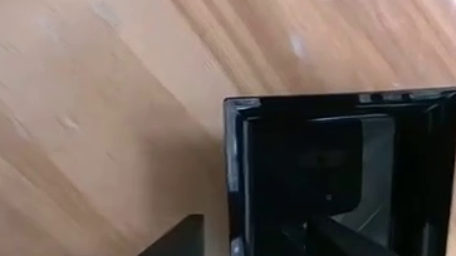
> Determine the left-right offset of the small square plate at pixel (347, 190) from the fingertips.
2.5 cm right
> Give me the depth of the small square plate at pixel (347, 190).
~11.5 cm
